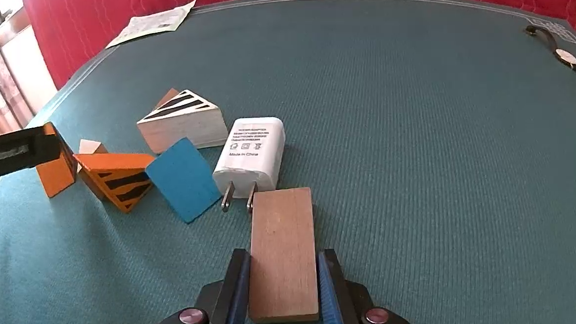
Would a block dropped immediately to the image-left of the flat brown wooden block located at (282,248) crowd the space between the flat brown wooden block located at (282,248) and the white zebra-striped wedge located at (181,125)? Yes
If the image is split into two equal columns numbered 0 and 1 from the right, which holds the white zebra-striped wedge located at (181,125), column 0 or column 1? Column 1
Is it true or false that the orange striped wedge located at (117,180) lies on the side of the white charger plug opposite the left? False
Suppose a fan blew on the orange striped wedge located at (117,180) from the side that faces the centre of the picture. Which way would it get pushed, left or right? Left
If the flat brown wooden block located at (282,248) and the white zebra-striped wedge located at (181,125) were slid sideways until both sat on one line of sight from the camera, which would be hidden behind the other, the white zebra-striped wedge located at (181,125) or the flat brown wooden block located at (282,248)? The white zebra-striped wedge
